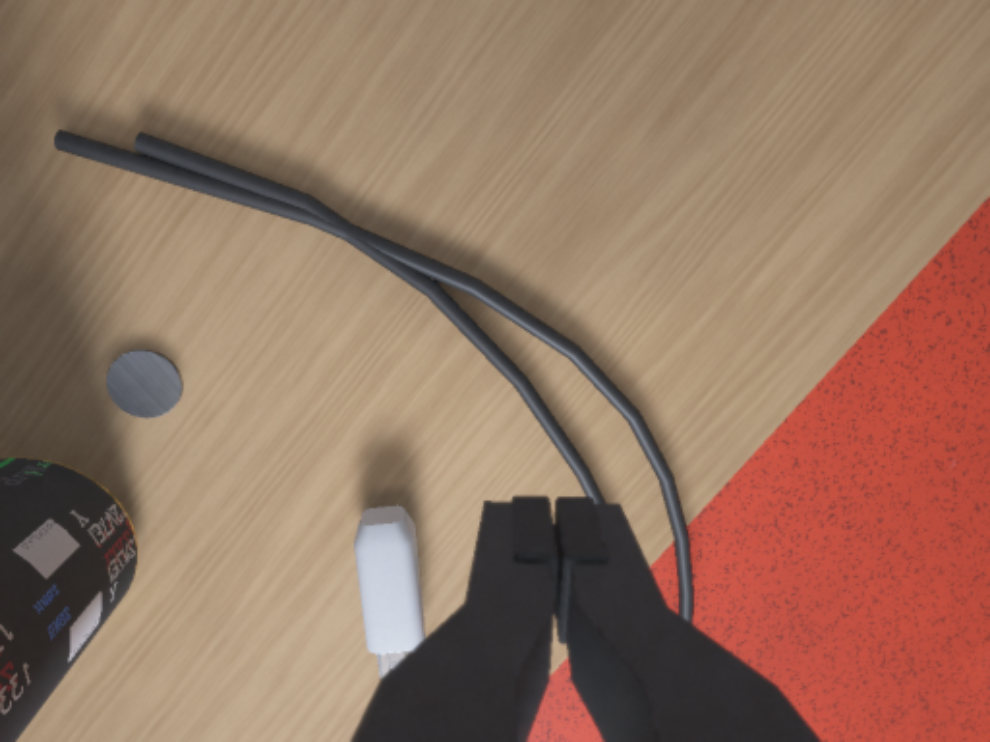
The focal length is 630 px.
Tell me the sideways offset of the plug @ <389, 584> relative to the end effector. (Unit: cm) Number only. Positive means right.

-3.9

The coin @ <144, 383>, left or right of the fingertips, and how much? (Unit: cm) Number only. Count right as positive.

-10.1

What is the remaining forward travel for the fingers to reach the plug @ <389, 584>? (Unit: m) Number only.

0.052

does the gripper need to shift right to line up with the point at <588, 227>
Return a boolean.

True

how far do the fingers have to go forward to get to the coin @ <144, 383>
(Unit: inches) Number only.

2.5

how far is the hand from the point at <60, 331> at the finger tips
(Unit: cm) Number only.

13.7

